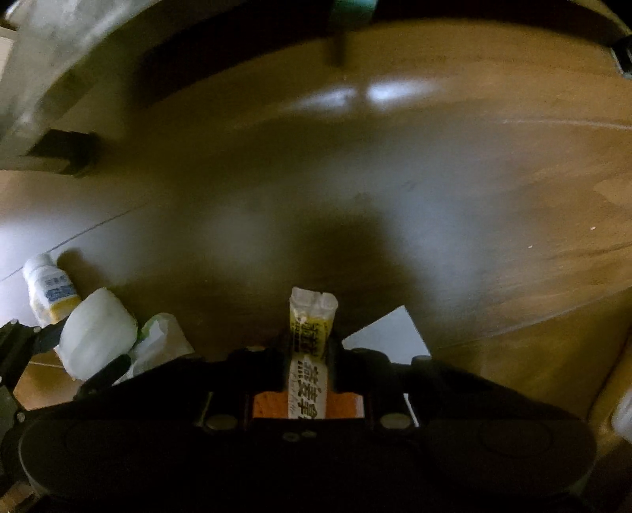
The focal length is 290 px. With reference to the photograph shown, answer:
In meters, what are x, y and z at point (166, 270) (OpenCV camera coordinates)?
(-0.113, 0.001, 0.211)

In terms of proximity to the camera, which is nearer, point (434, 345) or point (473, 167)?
point (473, 167)

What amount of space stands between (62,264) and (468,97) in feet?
1.317

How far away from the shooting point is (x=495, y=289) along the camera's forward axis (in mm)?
175

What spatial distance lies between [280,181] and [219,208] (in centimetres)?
4.7

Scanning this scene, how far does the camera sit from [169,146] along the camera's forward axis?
0.194 meters

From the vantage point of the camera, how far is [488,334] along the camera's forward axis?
0.180 meters

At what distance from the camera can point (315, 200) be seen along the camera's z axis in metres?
0.185

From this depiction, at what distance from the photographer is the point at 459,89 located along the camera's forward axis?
15.6 cm

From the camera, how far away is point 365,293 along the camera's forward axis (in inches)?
7.47

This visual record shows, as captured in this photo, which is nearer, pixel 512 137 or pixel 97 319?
pixel 512 137

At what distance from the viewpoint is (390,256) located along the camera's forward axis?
7.23 inches

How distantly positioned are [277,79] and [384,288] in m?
0.163

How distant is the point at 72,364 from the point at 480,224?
30.9 cm

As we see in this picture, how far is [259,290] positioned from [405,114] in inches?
6.10

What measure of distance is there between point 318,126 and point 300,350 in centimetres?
13.9

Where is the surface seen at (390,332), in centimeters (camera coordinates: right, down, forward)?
(5.2, 4.2, 18.7)

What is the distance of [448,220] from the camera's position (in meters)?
0.174

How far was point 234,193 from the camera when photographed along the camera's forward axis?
19.3 cm

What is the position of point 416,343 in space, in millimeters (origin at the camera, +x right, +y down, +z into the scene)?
(71, 50, 186)
